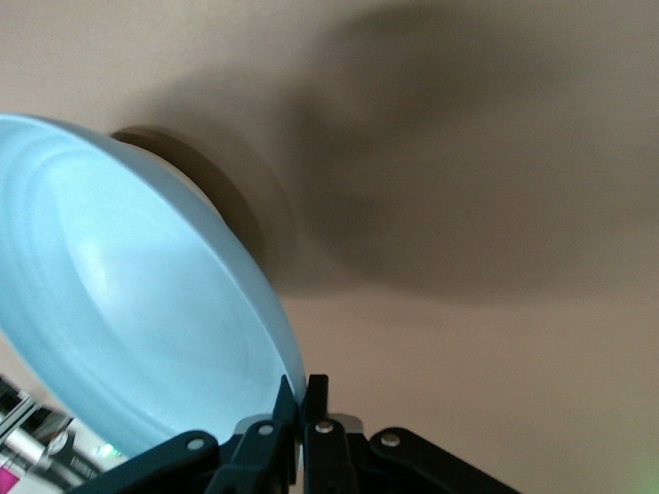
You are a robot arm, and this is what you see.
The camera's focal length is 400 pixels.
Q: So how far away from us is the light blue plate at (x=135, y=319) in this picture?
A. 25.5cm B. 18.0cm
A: B. 18.0cm
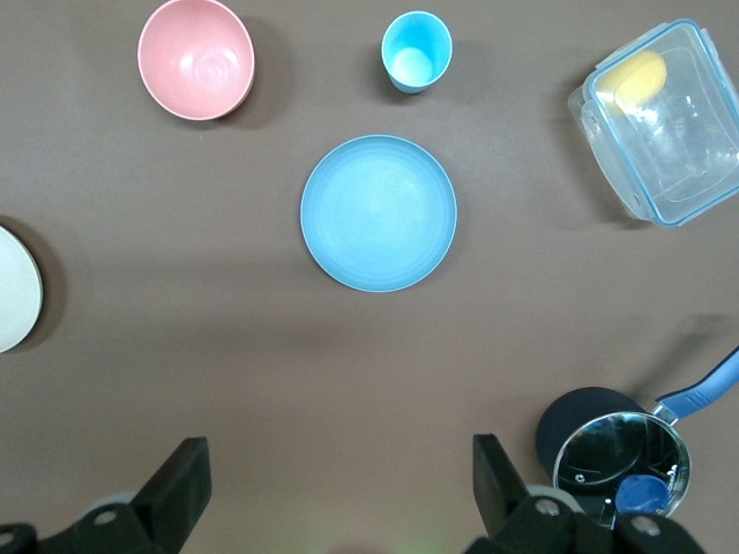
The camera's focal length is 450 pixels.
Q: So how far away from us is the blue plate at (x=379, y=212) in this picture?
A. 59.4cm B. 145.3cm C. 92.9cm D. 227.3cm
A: A. 59.4cm
